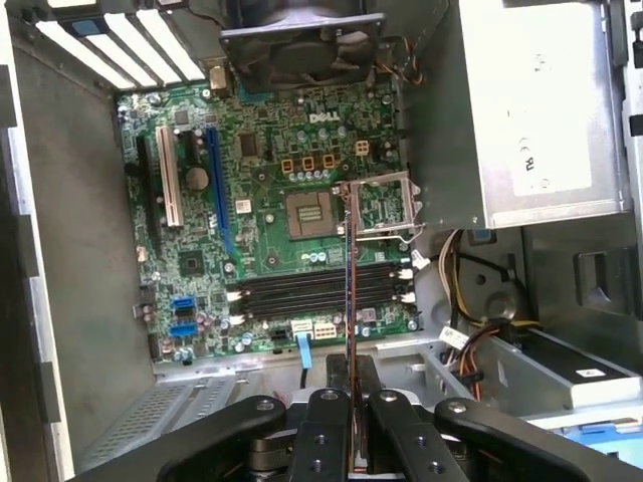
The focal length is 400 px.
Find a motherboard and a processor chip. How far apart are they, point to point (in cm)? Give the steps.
Motherboard: pixel (239, 176), depth ≈ 35.4 cm
Processor chip: pixel (308, 210), depth ≈ 35.4 cm
Gap across the image ≈ 6.9 cm
Depth gap = 35.4 - 35.4 = 0.0 cm
Straight-line distance = sqrt(gap across the image^2 + depth gap^2) = sqrt(6.9^2 + 0.0^2) = 6.9 cm
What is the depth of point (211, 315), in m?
0.357
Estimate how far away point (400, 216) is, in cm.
35.6
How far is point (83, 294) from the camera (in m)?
0.275
